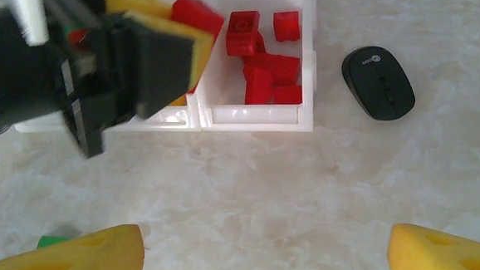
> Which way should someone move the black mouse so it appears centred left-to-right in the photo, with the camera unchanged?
left
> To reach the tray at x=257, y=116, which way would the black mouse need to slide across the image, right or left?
left
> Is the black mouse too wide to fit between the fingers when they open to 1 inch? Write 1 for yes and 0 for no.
1
